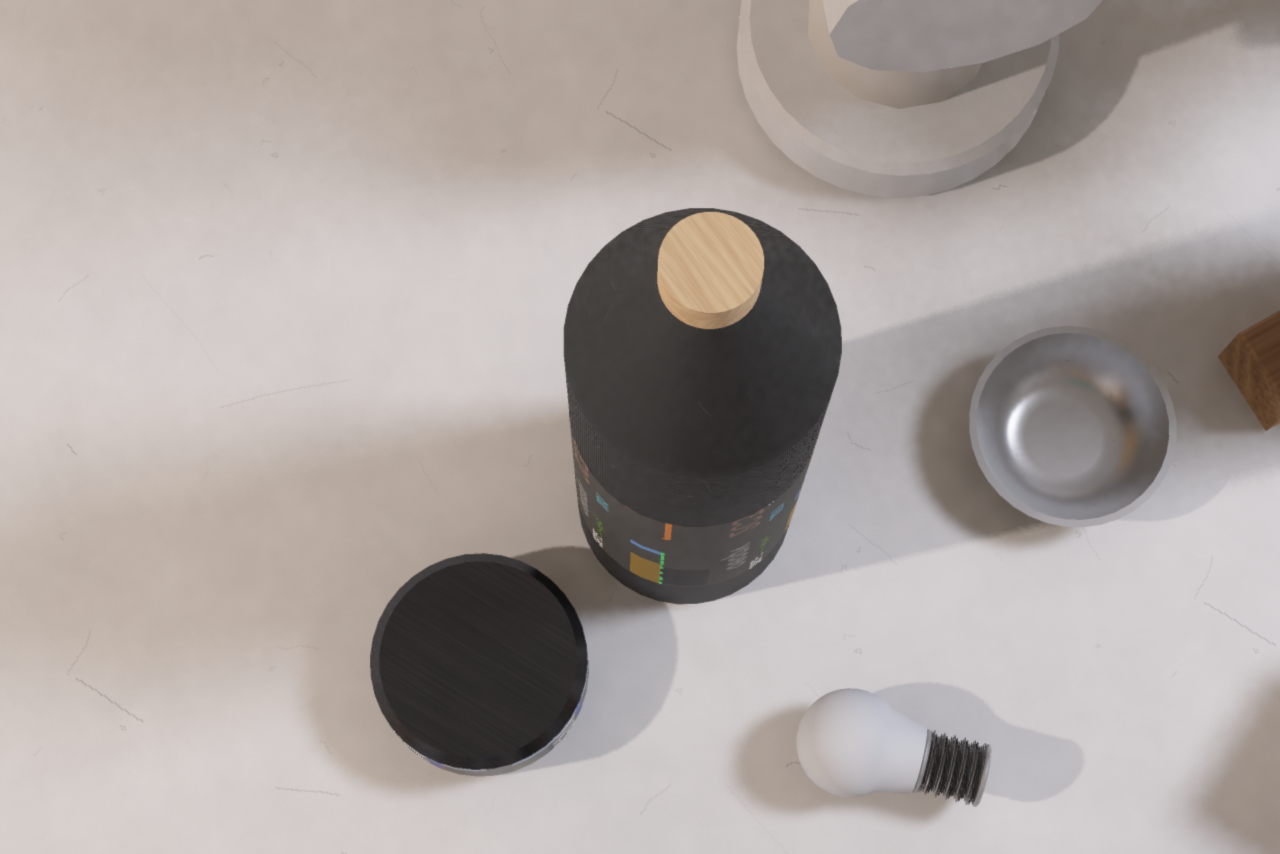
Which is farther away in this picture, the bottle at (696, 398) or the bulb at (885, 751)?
the bulb
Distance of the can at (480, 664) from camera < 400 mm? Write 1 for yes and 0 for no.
0
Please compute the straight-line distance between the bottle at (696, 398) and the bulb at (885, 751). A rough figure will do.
252 mm
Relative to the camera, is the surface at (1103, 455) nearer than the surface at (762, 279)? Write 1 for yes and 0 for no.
0
